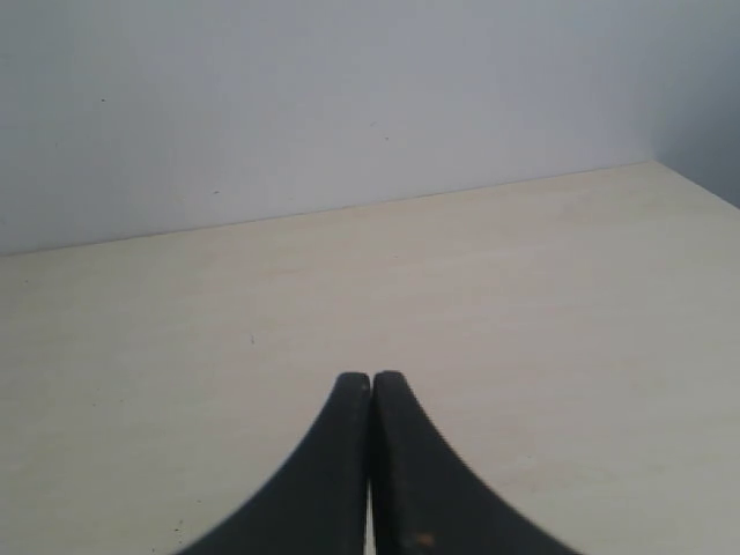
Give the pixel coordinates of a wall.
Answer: (346, 104)
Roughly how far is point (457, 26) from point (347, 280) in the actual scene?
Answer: 29.1 cm
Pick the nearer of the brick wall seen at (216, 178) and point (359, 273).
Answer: The camera can't see the brick wall from here.
